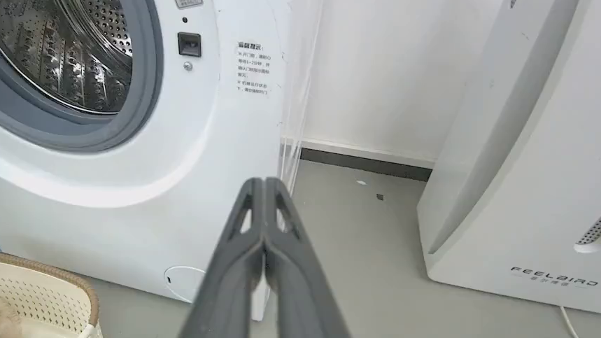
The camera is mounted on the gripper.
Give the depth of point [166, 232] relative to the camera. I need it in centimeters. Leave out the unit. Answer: 47.0
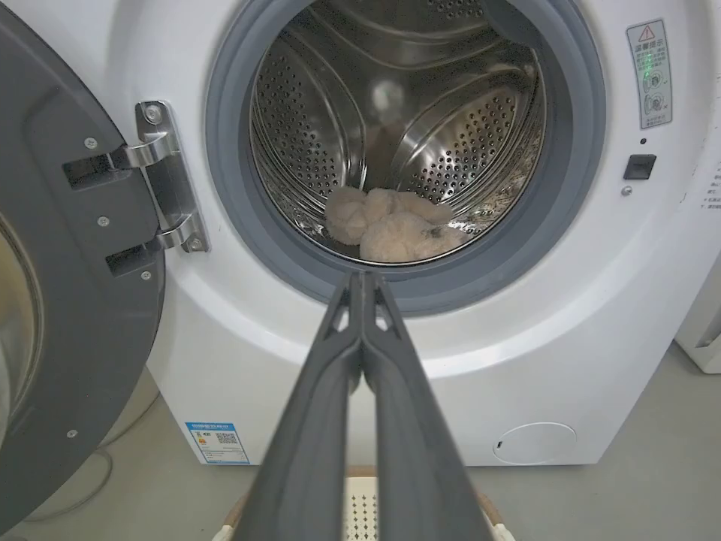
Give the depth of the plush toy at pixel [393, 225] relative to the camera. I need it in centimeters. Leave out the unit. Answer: 54.3
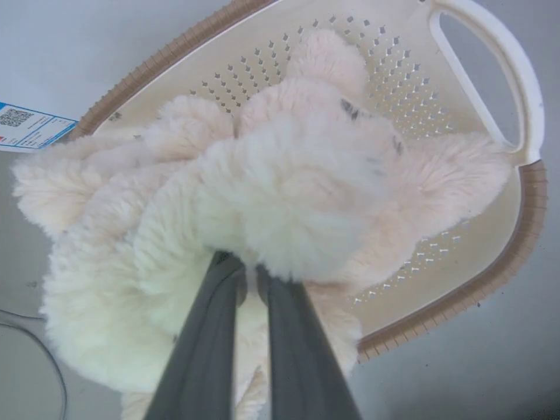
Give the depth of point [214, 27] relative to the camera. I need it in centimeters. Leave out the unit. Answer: 19.0
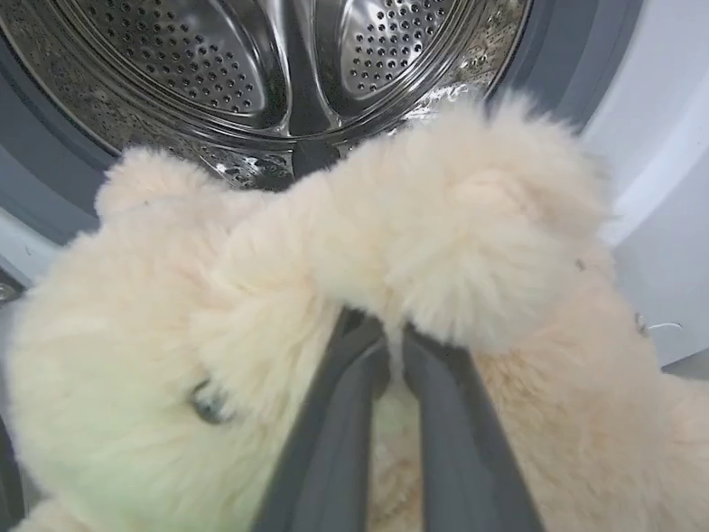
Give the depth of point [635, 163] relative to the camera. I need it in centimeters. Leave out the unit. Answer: 27.3
